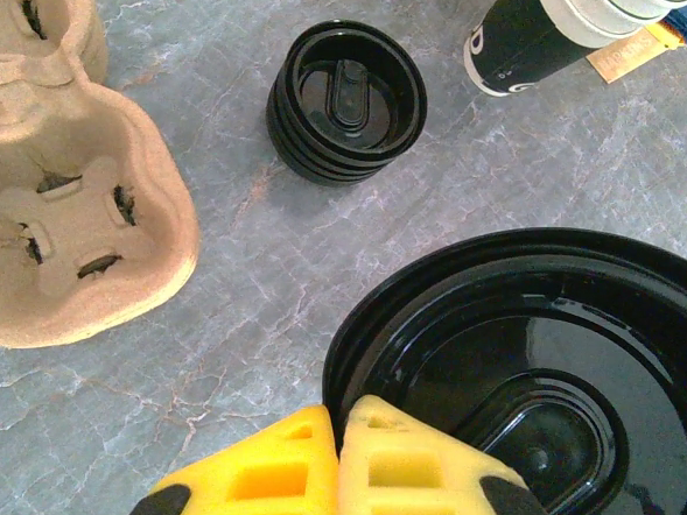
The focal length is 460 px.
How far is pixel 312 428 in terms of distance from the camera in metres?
0.079

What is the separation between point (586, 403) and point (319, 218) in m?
0.240

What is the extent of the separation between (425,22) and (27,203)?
31.8 cm

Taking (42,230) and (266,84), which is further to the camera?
(266,84)

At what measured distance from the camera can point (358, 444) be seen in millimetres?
72

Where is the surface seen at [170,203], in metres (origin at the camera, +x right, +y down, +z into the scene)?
(-0.078, -0.024, 0.206)

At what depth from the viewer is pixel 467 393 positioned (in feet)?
0.328

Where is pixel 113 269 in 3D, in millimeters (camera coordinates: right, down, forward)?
(-114, 6, 226)

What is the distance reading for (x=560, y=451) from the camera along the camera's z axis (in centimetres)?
9.6

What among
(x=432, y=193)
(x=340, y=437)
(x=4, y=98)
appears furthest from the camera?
(x=432, y=193)

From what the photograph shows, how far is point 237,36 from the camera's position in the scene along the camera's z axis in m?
0.317

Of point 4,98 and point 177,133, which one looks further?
point 177,133

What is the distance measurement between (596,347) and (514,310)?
0.019 metres

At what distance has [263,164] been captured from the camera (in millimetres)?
310

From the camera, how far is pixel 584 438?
0.310 ft

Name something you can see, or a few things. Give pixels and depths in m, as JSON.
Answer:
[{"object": "carrier", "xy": [69, 198], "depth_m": 0.231}]

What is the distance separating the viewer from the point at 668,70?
1.571 ft

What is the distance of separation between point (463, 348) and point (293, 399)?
21.6 centimetres
